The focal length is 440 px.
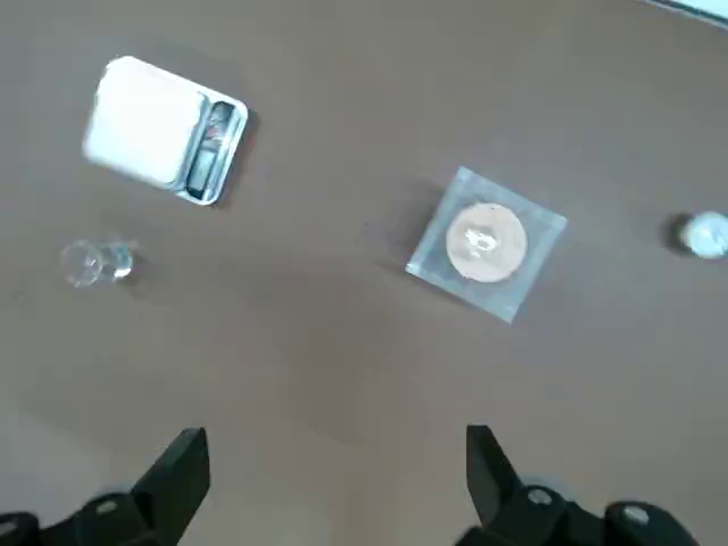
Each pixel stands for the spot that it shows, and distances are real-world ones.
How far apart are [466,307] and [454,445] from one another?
19.6 cm

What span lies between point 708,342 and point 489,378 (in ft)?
0.921

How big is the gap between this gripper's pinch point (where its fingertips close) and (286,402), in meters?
0.512

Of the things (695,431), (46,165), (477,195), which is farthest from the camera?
(46,165)

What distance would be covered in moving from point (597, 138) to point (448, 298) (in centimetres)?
28.0

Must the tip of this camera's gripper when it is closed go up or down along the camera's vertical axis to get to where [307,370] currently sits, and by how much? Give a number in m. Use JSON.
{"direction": "down", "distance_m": 0.082}

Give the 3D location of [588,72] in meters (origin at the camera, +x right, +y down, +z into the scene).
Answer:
(0.283, -0.258, 0.555)

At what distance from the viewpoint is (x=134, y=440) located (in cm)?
67.3

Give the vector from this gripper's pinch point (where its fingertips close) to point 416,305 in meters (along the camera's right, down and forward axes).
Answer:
(0.079, -0.013, 0.449)

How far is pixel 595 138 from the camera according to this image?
1.839 ft

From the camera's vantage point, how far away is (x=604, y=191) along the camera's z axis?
0.565 metres

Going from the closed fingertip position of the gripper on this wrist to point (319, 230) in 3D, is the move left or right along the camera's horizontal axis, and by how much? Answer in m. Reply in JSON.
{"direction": "left", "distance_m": 0.056}

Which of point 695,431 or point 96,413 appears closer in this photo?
point 695,431

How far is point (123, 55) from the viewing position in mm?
624

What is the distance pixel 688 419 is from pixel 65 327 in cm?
89.9

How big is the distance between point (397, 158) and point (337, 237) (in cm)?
13.4

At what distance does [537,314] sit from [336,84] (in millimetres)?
411

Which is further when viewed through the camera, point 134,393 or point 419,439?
point 134,393

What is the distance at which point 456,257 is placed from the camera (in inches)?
18.34

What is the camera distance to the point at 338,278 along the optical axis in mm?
614

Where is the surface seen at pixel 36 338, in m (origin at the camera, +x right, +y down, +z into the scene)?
(-0.511, 0.099, 0.679)

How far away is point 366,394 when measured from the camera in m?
0.623

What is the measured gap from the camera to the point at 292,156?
60.8cm

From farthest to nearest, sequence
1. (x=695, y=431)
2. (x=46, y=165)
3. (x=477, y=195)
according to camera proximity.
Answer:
(x=46, y=165)
(x=695, y=431)
(x=477, y=195)

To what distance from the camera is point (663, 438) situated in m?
0.581

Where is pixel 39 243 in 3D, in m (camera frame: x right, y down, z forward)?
(-0.497, -0.047, 0.665)
